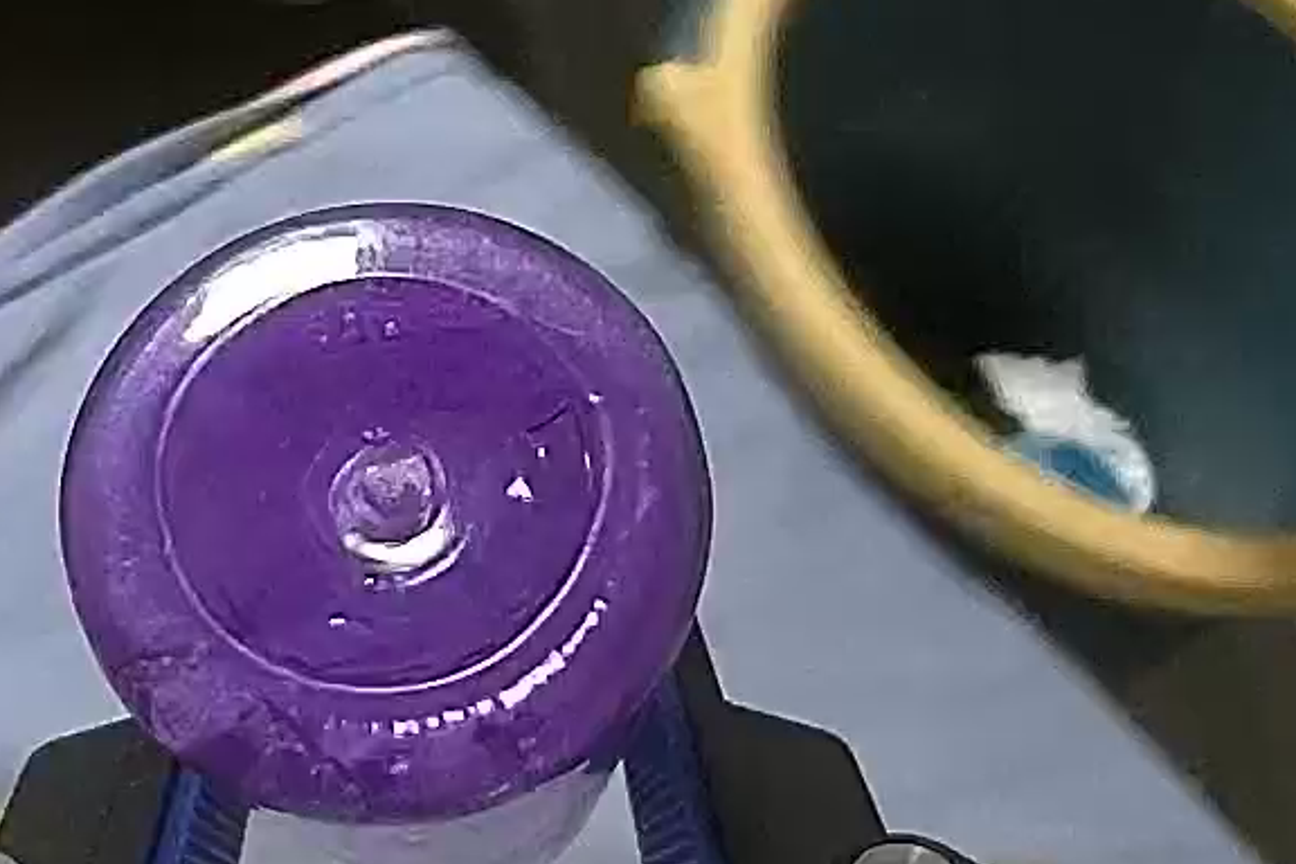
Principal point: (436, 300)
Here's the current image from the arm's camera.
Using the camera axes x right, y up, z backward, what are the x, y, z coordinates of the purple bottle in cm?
(-0.4, -1.2, -8.5)
